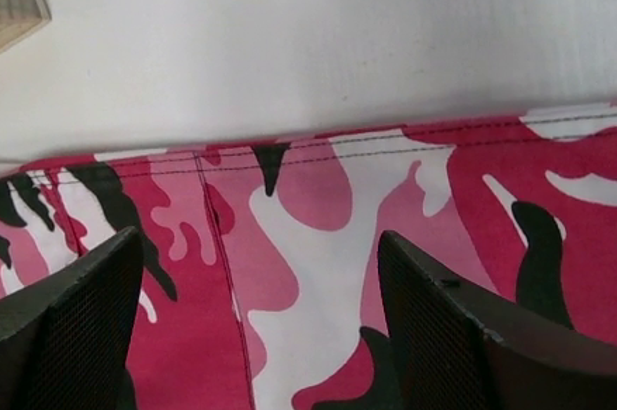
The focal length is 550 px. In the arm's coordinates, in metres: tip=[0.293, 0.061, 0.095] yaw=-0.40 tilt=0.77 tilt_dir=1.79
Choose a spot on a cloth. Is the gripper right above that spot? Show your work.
Cloth: at (257, 400)
Where the gripper would land: (356, 174)
Error right in the image: about -0.044 m
Error up in the image: about -0.120 m
Image right, in the arm's axes = (cos(yaw), sin(yaw)) = (cos(-0.40), sin(-0.40)) = (0.921, -0.389)
Image up, in the arm's axes = (-sin(yaw), cos(yaw)) = (0.389, 0.921)
Move = error right * image right + error up * image up = -0.044 * (0.921, -0.389) + (-0.120) * (0.389, 0.921) = (-0.087, -0.093) m
New position = tip + move = (0.293, 0.061) + (-0.087, -0.093) = (0.206, -0.032) m
Length of the move = sqrt((-0.087)^2 + (-0.093)^2) = 0.127 m
Lined up (within 0.02 m)? 0.127 >= 0.02, so no
